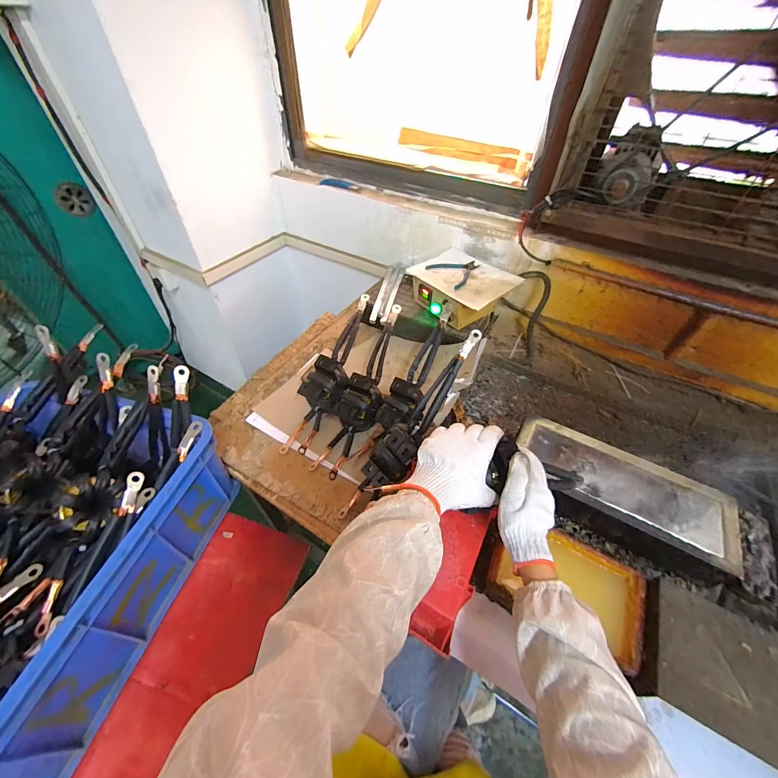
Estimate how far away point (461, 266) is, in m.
0.903
